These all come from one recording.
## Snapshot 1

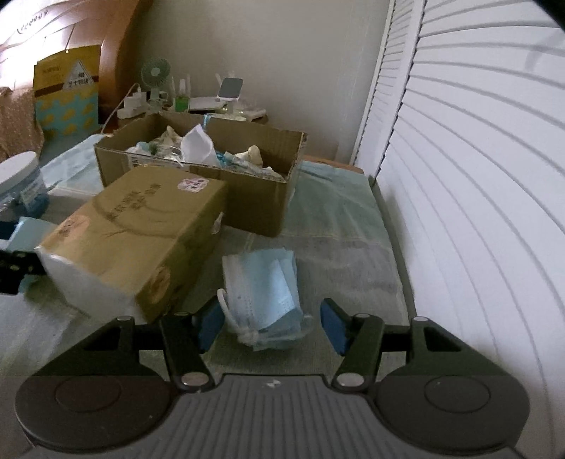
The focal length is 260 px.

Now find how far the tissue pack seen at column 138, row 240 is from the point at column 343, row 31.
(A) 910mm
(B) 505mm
A
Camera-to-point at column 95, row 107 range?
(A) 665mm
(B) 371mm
A
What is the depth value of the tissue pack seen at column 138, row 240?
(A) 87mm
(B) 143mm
B
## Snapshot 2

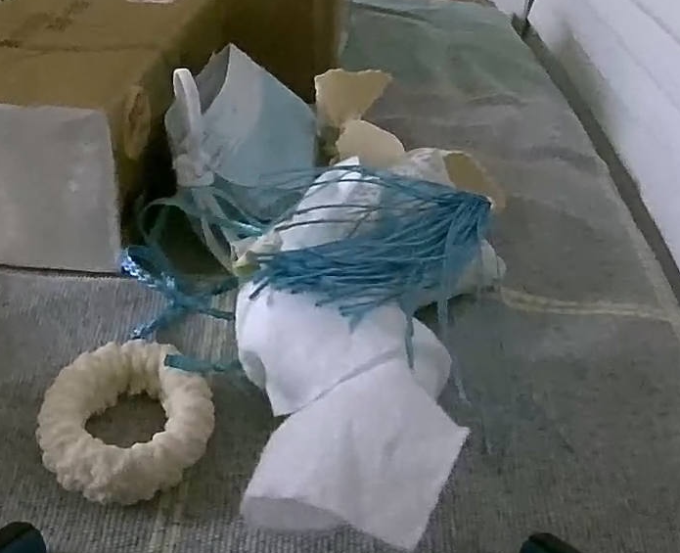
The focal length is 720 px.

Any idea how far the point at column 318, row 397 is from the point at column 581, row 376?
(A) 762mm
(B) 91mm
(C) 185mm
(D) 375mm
B
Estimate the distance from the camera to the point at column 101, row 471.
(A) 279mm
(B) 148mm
B
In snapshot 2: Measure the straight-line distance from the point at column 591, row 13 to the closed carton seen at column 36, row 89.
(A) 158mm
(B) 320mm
B
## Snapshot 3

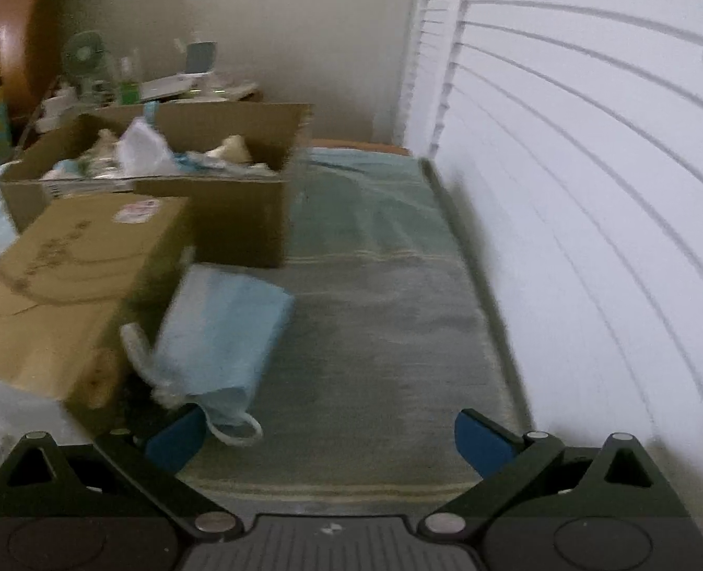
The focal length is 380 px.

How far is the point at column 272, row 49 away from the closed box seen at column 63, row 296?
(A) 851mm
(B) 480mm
A
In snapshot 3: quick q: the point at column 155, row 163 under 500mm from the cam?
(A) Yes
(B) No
A
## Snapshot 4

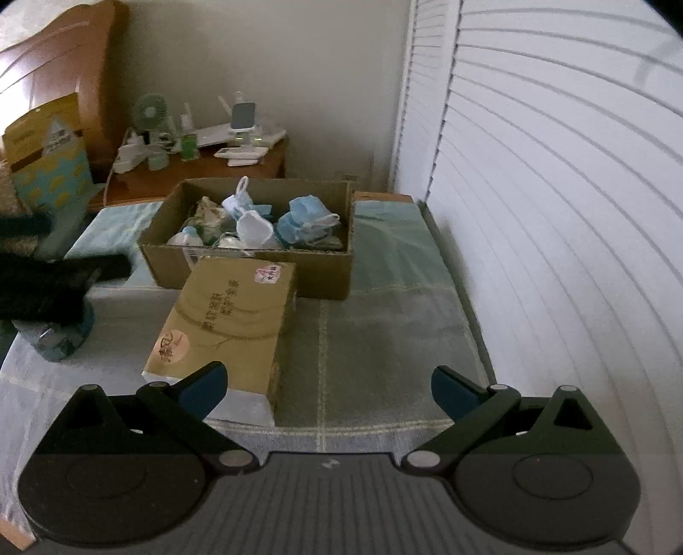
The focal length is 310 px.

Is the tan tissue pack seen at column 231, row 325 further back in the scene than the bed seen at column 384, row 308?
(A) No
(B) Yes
A
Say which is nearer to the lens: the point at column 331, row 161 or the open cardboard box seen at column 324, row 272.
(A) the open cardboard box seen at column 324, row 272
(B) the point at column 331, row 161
A
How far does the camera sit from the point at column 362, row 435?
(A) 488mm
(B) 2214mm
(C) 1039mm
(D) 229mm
D
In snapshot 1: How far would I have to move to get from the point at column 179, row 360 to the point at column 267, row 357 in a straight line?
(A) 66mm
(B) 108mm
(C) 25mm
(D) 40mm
B
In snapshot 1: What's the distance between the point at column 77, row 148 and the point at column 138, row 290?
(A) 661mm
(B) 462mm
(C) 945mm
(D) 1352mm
B
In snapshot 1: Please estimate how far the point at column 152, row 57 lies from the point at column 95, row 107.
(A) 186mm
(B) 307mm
B
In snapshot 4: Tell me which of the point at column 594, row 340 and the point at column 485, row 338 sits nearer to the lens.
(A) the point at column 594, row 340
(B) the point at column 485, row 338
A
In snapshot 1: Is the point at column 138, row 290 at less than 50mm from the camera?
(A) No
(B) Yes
A
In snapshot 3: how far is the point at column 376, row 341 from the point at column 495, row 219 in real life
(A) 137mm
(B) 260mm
A
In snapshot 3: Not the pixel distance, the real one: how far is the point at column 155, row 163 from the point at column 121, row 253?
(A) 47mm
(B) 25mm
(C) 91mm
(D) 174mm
C
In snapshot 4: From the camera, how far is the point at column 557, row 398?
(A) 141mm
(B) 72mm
B
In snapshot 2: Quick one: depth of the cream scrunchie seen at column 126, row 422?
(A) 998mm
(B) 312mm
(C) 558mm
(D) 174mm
D
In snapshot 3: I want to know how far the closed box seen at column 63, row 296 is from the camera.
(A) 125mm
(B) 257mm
A
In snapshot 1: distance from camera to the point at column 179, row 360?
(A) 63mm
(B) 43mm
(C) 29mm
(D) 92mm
A
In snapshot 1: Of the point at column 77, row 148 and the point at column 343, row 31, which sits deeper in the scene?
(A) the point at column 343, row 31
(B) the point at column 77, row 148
A
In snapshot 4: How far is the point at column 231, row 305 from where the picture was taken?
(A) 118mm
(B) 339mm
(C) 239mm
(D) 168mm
C
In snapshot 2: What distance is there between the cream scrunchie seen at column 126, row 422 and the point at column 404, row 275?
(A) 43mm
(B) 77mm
B
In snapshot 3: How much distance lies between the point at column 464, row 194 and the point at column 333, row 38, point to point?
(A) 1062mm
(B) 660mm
B
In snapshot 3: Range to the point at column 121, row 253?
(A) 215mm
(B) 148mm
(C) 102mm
B
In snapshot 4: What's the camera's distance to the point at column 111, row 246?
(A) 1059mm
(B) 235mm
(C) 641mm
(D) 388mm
D
